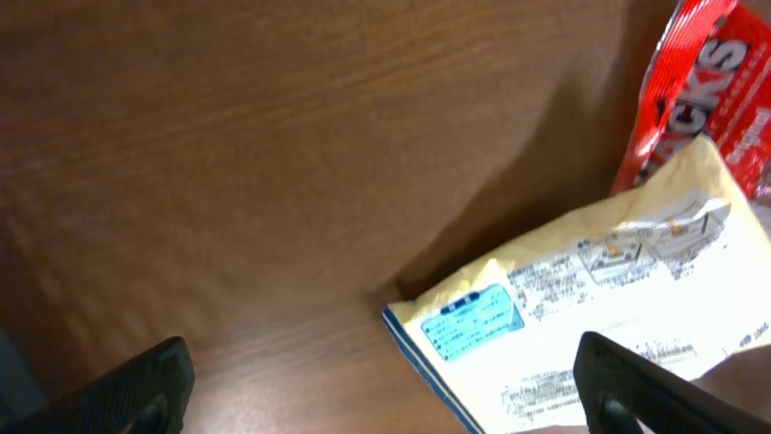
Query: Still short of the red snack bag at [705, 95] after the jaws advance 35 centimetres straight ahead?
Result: nope
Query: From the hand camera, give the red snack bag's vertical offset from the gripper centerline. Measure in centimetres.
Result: up: 3.8 centimetres
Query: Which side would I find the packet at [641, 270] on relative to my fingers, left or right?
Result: right
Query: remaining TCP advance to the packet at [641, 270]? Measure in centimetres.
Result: approximately 10.5 centimetres
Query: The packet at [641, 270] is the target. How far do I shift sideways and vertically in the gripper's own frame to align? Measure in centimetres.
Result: right: 13.8 centimetres / down: 4.5 centimetres
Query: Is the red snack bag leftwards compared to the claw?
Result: nope
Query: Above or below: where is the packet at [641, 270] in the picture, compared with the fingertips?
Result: above
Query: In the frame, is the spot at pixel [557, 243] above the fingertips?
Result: yep
